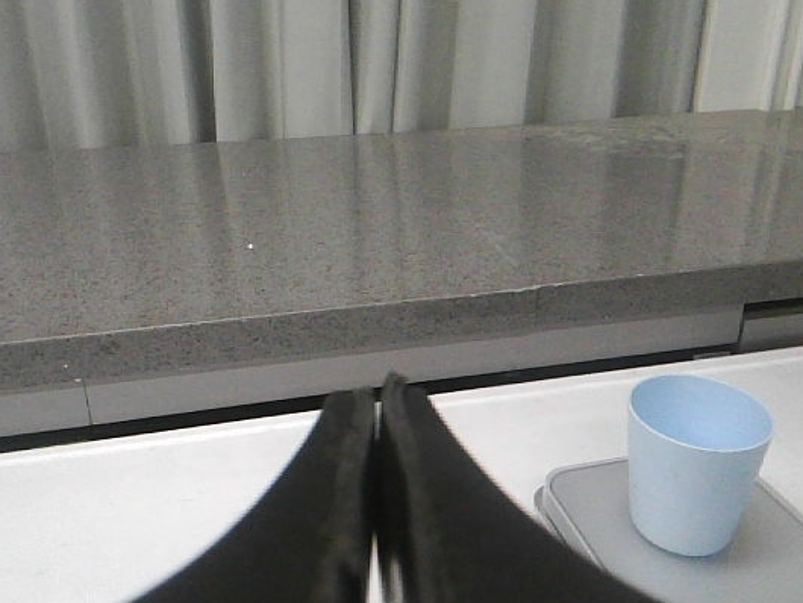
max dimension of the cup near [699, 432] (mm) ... 100
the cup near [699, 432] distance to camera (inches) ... 17.7
